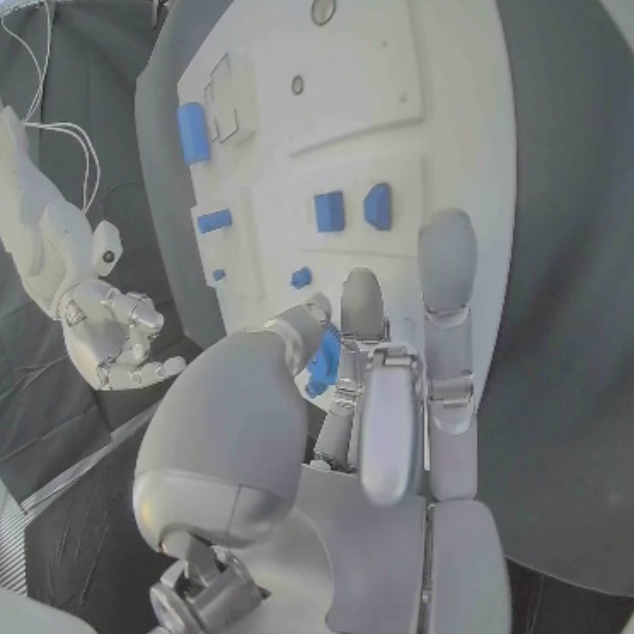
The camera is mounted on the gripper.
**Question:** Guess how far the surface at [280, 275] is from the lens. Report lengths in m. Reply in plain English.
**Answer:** Depth: 0.242 m.

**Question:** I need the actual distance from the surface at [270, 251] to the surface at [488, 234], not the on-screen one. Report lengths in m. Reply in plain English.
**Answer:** Somewhere around 0.198 m.

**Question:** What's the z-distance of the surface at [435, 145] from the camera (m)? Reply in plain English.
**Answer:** About 0.113 m.

